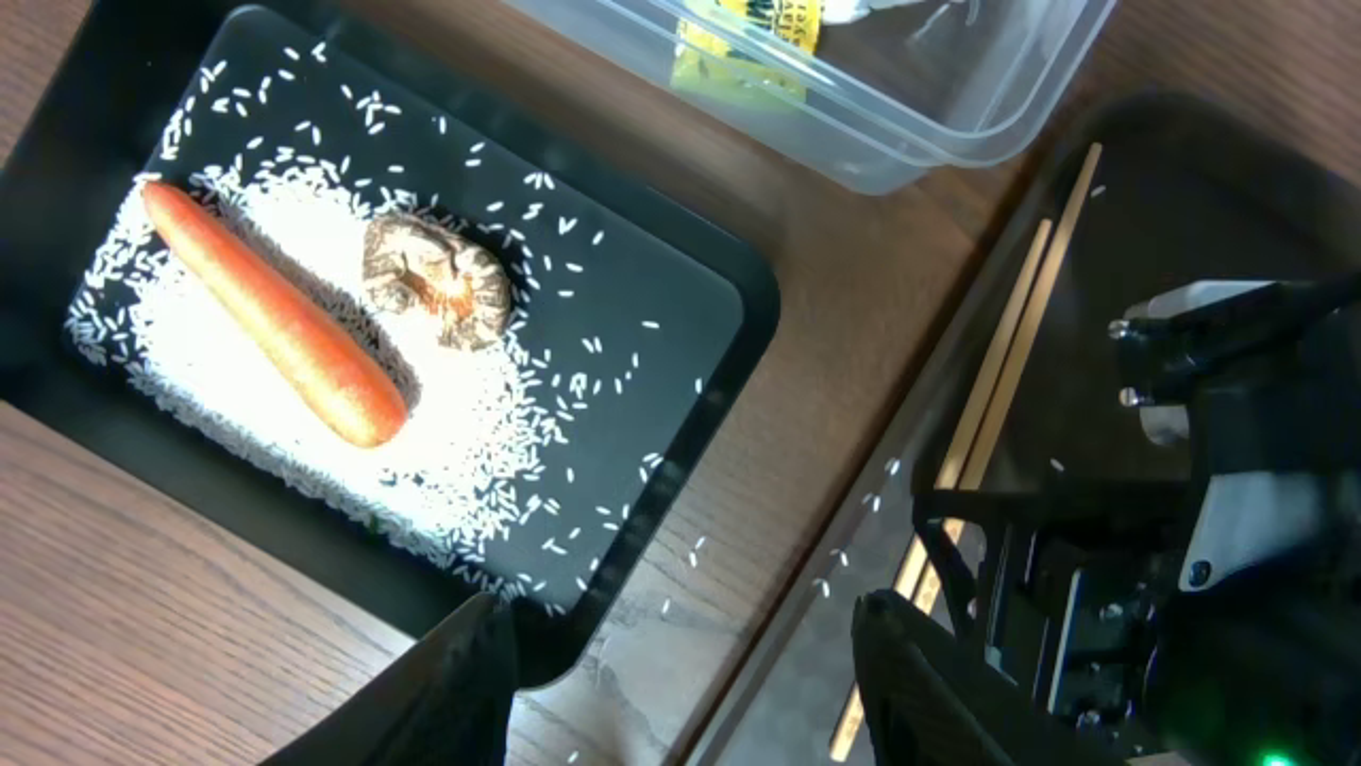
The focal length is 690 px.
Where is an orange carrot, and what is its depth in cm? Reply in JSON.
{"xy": [337, 379], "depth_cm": 26.0}
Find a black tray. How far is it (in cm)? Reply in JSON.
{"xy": [696, 275], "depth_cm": 28.6}
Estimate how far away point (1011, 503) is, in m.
0.204
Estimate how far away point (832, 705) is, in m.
0.293
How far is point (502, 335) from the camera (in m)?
0.275
